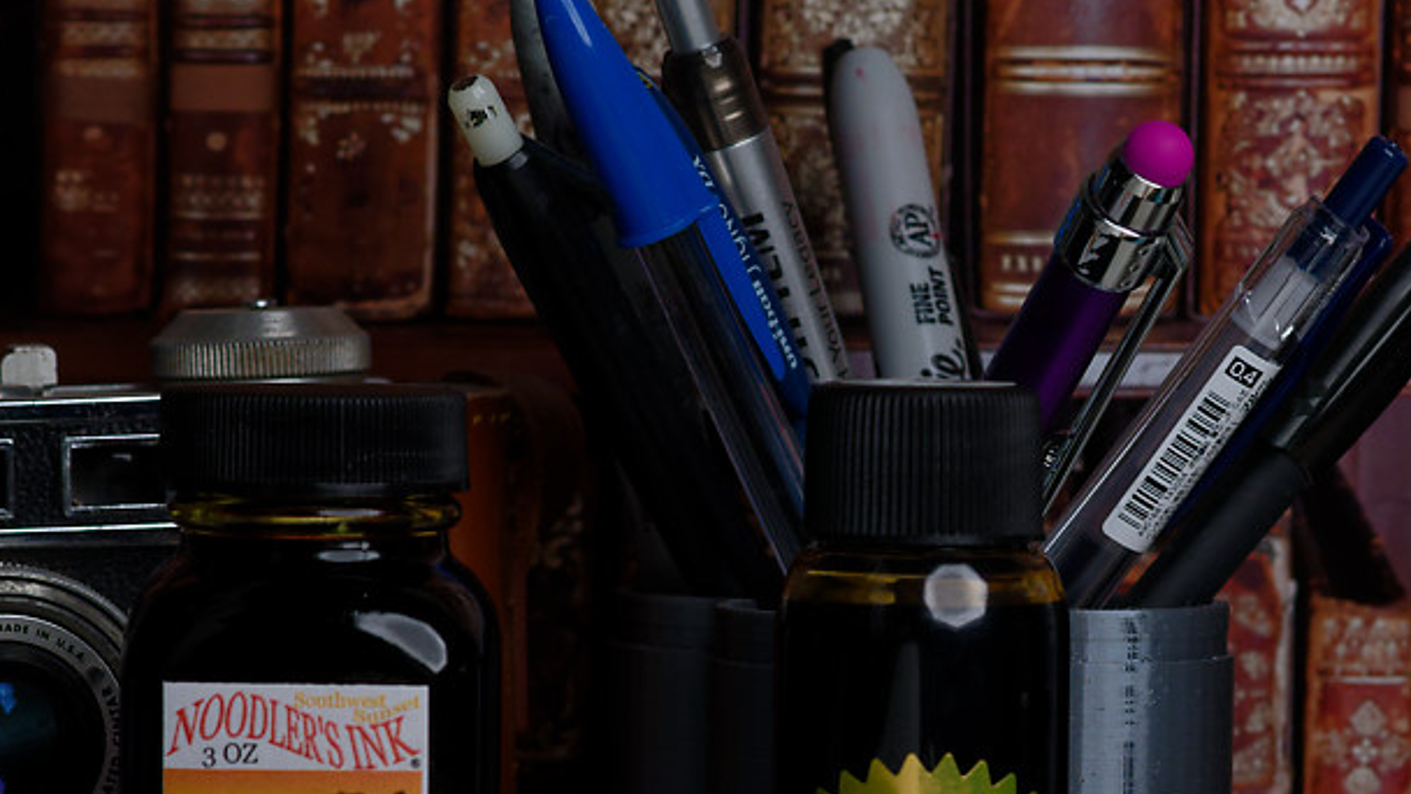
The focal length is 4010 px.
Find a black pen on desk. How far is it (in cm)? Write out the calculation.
Position in the image: (623, 361)
Edge pixels: (465, 82), (764, 597)
Apparent span = √((764 − 465)² + (597 − 82)²) = 596 px
Real span ≈ 7.0 cm
Distance = focal length × real span / apparent span = 4010 × 7.0 / 596 = 47.1 cm
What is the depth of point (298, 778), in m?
0.428
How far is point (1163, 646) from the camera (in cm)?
46.0
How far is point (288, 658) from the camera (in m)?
0.428
